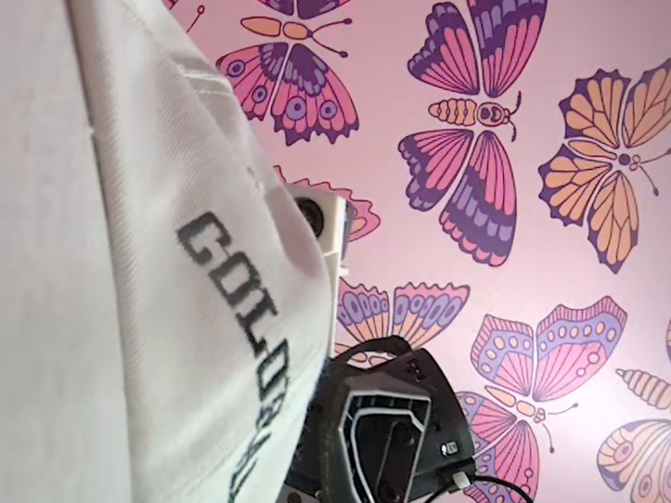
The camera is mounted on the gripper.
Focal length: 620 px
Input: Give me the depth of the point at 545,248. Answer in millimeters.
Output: 843
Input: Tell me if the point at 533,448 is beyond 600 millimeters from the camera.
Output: Yes
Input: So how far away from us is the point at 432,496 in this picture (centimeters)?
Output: 39.5
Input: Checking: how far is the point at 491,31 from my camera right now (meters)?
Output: 0.774
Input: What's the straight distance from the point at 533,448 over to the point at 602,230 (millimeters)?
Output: 257
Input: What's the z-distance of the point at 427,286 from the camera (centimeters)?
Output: 81.9
